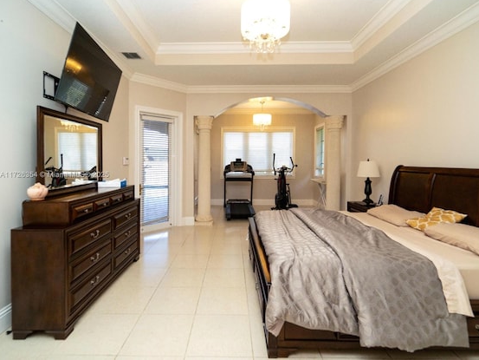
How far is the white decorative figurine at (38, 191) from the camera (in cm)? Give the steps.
Edge pixels: (26, 191), (48, 191)
Physical size ≈ 17.3 cm
Size in the image = 48 - 26 = 22 px
Focal length ≈ 250 px
Depth = focal length · physical size / size in the image = 250 · 17.3 / 22 = 196.6 cm
